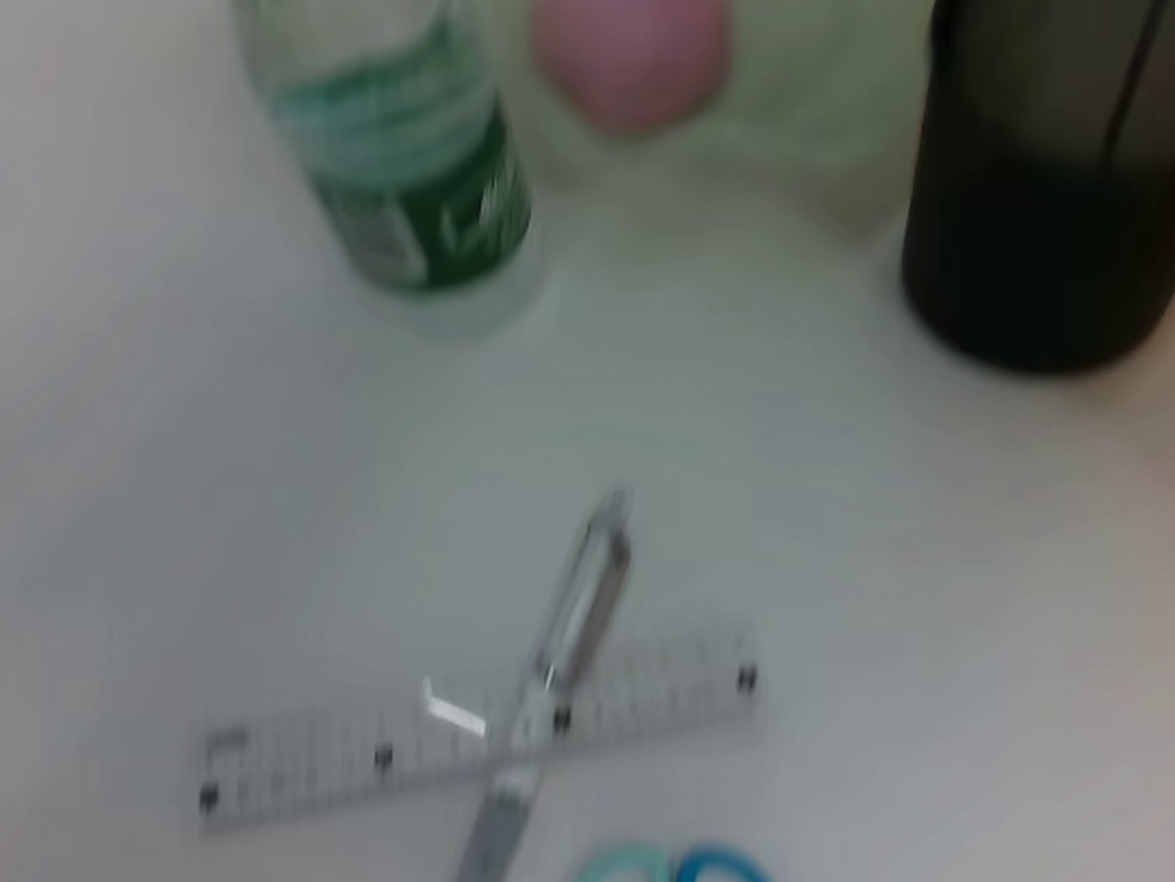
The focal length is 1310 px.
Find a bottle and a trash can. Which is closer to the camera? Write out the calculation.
Bottle: pixel (360, 44), depth ≈ 31.3 cm
Trash can: pixel (1106, 66), depth ≈ 35.9 cm
Comparison: 31.3 < 35.9
Closer: bottle
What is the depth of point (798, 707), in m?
0.350
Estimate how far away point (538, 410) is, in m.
0.400
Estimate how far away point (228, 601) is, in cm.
38.2
